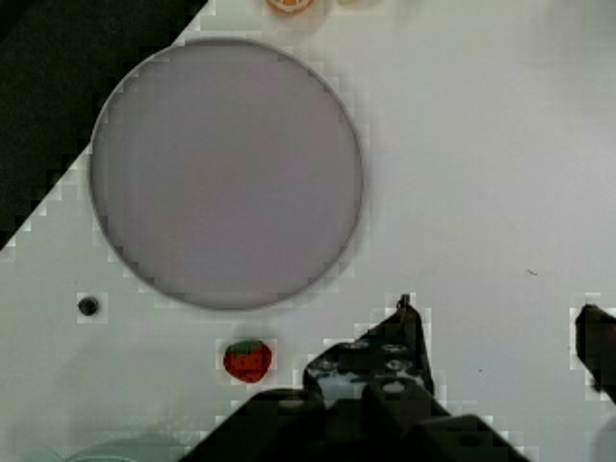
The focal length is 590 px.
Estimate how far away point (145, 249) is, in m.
0.49
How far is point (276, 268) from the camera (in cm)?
49.7
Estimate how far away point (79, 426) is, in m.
0.50
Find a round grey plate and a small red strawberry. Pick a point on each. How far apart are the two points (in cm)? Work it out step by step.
Round grey plate: at (228, 174), depth ≈ 49.1 cm
Small red strawberry: at (249, 359), depth ≈ 50.3 cm
Offset across the image ≈ 15.6 cm
Depth offset = 50.3 − 49.1 = 1.2 cm
Total distance = √(offset across the image² + depth offset²) = √(15.6² + 1.2²) = 15.6 cm
